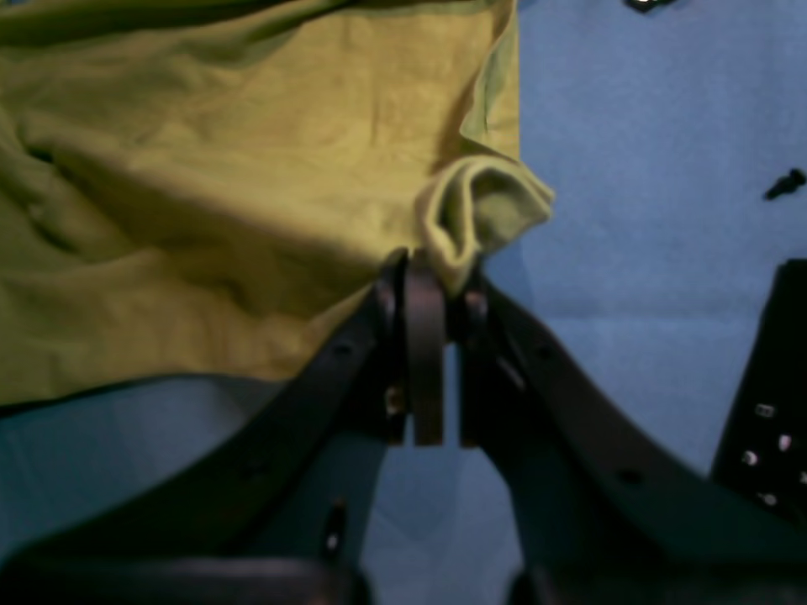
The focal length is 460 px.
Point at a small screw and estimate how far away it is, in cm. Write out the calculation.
Location: (795, 179)
Endpoints: (767, 199), (803, 173)
Size in the image = sqrt((803 - 767)^2 + (199 - 173)^2) = 44 px
Actual size: about 2.1 cm
Distance = focal length * actual size / size in the image = 460 * 2.1 / 44 = 22.0 cm
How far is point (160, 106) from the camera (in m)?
0.24
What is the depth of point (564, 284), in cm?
22.5
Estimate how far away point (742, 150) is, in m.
0.23
